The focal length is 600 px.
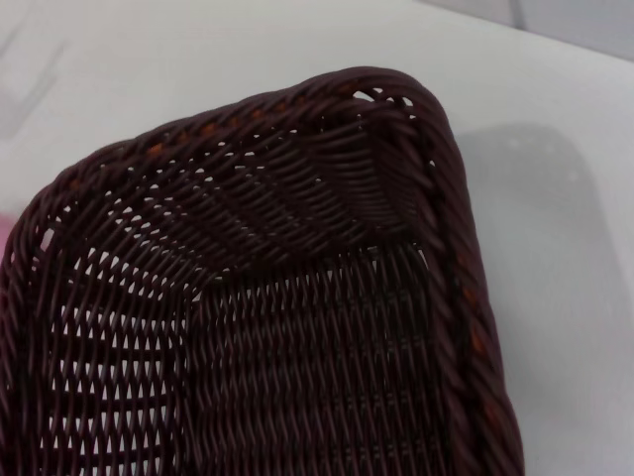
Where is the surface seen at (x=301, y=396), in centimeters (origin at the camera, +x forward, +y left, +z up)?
(30.4, 1.1, -7.9)

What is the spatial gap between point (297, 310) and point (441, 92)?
0.148 metres

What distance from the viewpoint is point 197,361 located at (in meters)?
0.333

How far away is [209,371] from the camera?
12.97 inches

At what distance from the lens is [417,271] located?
0.997 ft

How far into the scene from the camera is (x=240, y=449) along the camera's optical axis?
0.306 meters

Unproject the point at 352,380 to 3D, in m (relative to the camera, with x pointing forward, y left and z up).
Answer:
(0.297, -0.014, -0.070)

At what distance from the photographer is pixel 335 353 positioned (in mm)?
306

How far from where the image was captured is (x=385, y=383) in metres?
0.290

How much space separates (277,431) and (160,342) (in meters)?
0.083

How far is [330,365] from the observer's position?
0.999 ft

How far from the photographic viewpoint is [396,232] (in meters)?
0.311

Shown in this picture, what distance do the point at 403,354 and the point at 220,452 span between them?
0.353 feet

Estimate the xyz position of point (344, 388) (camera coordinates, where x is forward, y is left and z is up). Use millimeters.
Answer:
(297, -10, -74)

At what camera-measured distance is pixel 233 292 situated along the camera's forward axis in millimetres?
341

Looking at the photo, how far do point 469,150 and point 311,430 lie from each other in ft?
0.554

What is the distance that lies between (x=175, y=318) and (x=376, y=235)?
0.125 metres

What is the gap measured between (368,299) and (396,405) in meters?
0.054
